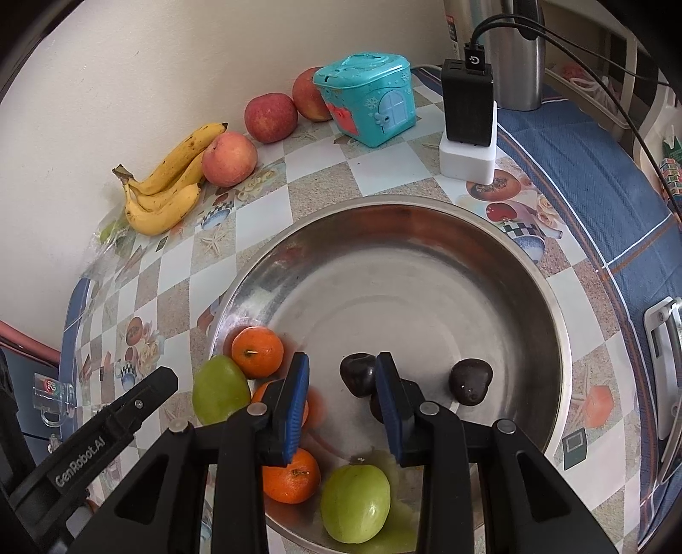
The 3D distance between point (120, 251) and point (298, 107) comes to 44.1 cm.
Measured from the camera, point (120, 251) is 39.3 cm away.
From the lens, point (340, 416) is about 15.9 cm away.
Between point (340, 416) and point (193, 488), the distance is 12.3 cm.
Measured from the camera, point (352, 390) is 14.9 cm away.
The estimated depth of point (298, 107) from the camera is 27.8 cm.
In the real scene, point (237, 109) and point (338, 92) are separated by 23.8 cm, point to point.
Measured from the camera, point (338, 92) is 18.6 cm away.
